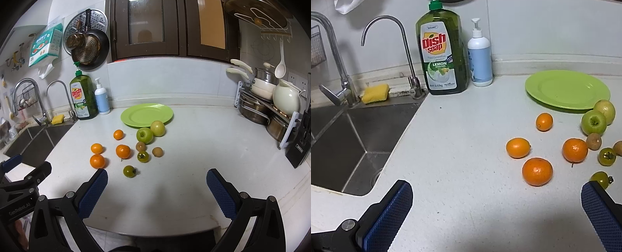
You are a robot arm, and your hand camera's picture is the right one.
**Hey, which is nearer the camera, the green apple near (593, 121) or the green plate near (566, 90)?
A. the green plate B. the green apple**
B.

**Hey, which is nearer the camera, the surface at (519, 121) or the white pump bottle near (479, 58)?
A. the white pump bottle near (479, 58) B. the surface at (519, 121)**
B.

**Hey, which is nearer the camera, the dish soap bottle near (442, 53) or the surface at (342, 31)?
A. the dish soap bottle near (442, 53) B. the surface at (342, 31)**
A.

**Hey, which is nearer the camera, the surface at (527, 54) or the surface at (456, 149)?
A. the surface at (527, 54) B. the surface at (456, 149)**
B.

